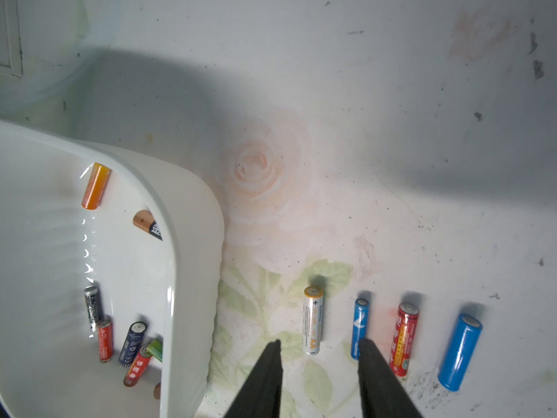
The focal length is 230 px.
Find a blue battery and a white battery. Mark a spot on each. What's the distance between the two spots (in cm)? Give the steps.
Blue battery: at (360, 315), depth ≈ 16.9 cm
White battery: at (312, 333), depth ≈ 17.7 cm
Offset in the image plane ≈ 3.8 cm
Depth offset = 17.7 - 16.9 = 0.8 cm
Straight-line distance = sqrt(offset in the image plane^2 + depth offset^2) = sqrt(3.8^2 + 0.8^2) = 3.9 cm
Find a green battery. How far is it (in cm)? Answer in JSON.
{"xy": [156, 346], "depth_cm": 22.2}
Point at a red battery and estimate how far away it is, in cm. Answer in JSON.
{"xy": [407, 318], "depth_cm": 16.0}
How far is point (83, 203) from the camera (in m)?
0.204
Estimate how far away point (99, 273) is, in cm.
23.1
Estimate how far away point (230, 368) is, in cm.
21.9
